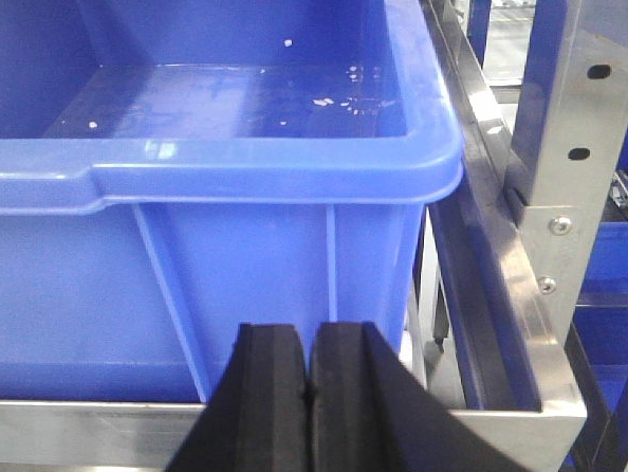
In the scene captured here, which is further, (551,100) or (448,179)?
(551,100)

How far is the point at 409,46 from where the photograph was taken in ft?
0.708

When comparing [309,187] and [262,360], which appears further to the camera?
[309,187]

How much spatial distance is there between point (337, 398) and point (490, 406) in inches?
10.37

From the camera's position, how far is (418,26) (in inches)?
9.08

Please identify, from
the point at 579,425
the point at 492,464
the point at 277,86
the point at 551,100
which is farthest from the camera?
the point at 277,86

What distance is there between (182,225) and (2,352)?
0.129m

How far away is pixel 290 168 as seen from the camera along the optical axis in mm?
159

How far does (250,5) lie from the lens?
562mm

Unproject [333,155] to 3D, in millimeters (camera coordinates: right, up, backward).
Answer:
(6, 25, -161)

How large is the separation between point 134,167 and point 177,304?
69 millimetres

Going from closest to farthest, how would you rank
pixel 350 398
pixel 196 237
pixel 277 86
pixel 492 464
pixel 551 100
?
pixel 492 464
pixel 350 398
pixel 196 237
pixel 551 100
pixel 277 86

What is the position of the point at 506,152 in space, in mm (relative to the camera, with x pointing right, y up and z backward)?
(158, 68, -432)

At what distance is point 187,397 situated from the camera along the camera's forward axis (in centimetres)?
26.8

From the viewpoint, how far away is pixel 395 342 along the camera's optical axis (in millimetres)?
233

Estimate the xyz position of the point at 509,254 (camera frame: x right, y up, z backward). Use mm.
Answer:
(122, -11, -332)

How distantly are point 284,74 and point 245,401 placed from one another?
0.533 metres

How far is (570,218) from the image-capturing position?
0.338m

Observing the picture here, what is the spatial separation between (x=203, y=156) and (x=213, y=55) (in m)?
0.477

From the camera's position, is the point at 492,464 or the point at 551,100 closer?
the point at 492,464

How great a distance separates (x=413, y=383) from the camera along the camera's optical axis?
9.0 cm

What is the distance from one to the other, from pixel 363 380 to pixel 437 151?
8.8 cm

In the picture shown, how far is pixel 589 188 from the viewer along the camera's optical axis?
0.327 metres
